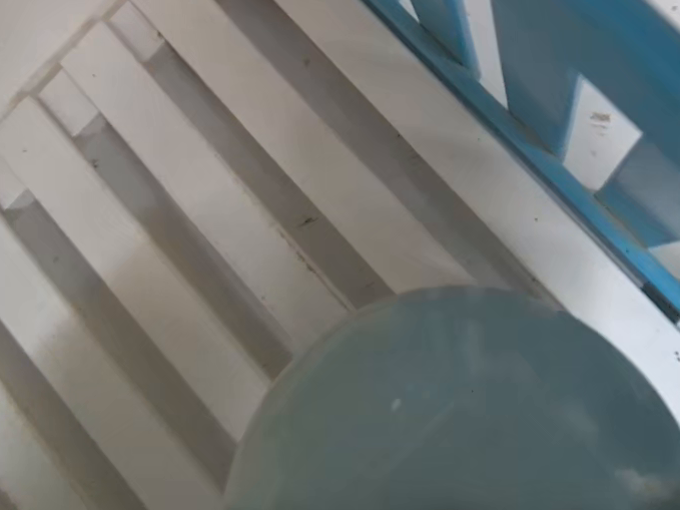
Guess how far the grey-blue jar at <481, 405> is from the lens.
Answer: 10.4 cm
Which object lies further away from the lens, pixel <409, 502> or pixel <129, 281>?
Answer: Pixel <129, 281>
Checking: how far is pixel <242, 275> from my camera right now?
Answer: 22.8 cm
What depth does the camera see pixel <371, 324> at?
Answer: 11.4 cm
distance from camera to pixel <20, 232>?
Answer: 26.1 cm
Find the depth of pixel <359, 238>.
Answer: 21.9 cm
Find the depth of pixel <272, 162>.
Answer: 23.4 cm
